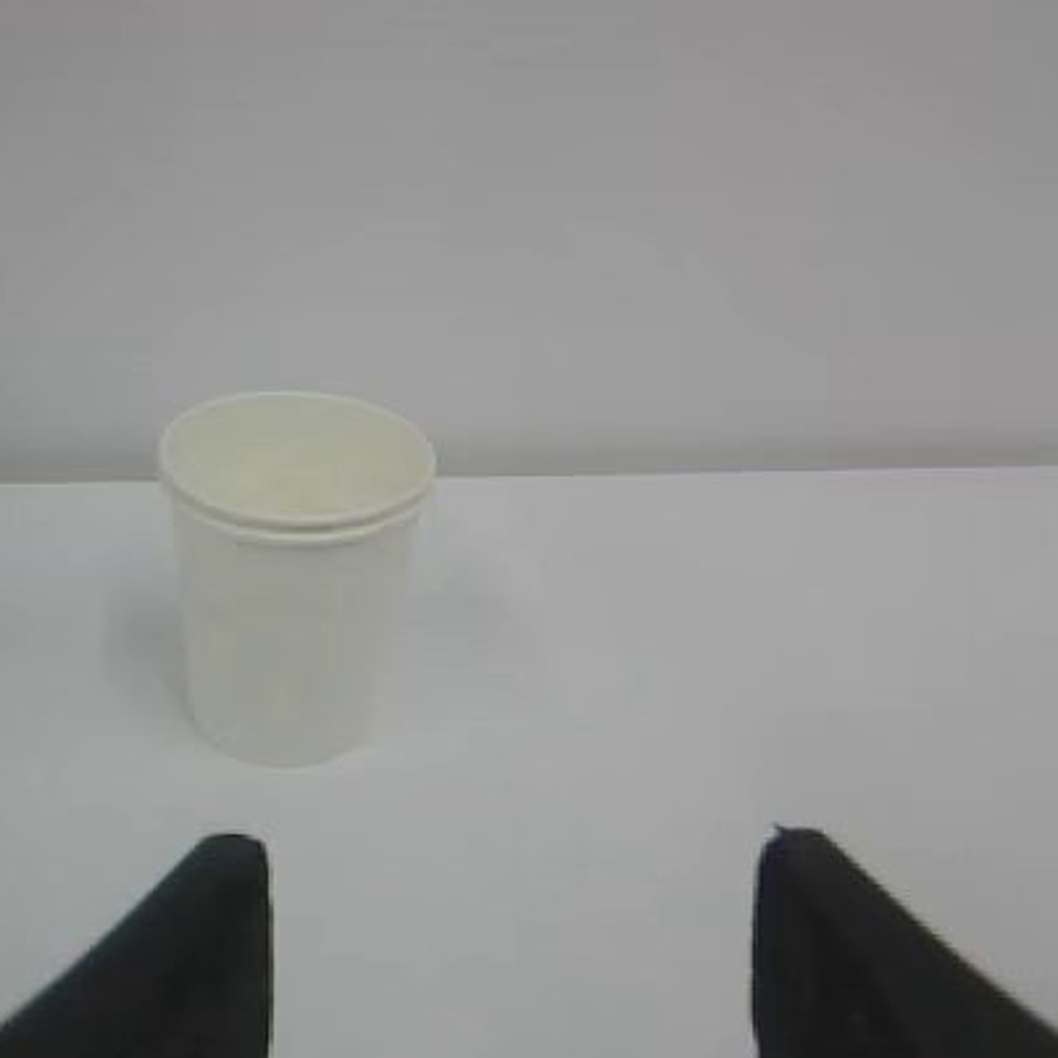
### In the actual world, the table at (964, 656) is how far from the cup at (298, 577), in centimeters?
25.1

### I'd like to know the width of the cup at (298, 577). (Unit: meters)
0.058

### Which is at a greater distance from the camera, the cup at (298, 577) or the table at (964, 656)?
table

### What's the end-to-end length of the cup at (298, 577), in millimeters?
103

